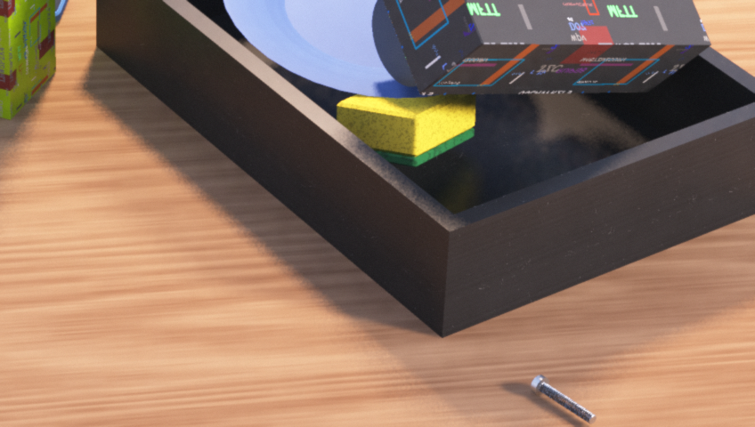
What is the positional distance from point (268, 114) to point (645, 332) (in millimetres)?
268

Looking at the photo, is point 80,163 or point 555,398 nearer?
point 555,398

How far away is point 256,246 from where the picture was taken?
1951 mm

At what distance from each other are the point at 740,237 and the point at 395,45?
241 millimetres

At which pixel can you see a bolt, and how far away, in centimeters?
(545, 388), 183.5 centimeters

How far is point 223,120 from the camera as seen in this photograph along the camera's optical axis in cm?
202.1

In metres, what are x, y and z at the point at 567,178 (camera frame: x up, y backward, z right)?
(0.020, -1.892, 0.111)

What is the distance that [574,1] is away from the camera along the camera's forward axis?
1927 millimetres

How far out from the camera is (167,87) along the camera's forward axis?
2.068 m

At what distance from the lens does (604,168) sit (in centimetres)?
190.2

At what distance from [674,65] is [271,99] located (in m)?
0.251

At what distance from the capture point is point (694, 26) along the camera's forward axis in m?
1.989

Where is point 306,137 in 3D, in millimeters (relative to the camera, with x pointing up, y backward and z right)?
(45, -1942, -42)

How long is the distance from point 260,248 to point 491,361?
0.172m

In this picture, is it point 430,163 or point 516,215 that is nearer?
point 516,215

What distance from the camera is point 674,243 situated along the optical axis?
77.57 inches

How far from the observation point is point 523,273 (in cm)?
189.8

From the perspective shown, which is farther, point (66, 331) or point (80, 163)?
point (80, 163)
